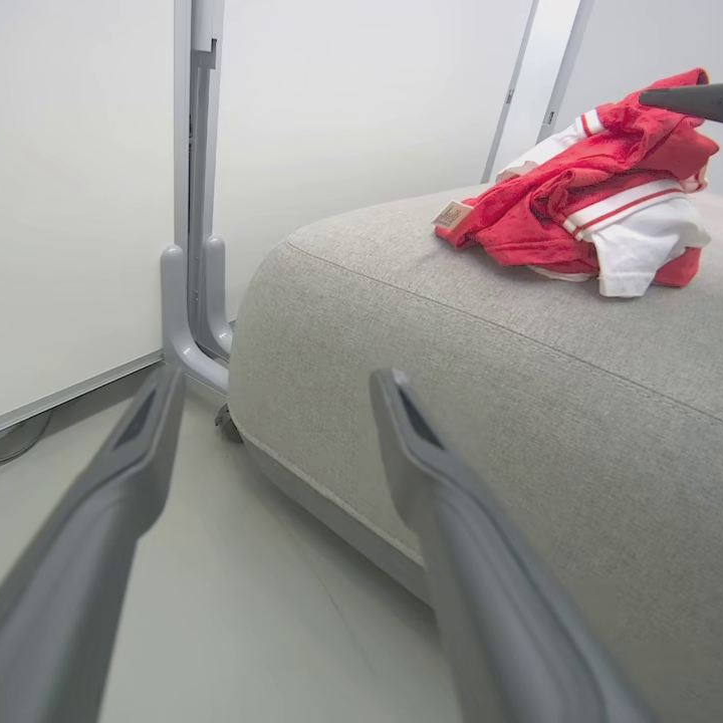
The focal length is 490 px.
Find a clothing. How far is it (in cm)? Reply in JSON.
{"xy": [586, 214], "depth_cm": 34.1}
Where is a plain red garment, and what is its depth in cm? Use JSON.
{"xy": [649, 147], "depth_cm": 33.4}
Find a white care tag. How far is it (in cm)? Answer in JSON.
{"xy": [457, 209], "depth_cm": 42.0}
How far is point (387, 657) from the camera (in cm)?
46.6
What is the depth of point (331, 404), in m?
0.436
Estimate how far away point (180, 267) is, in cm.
71.0
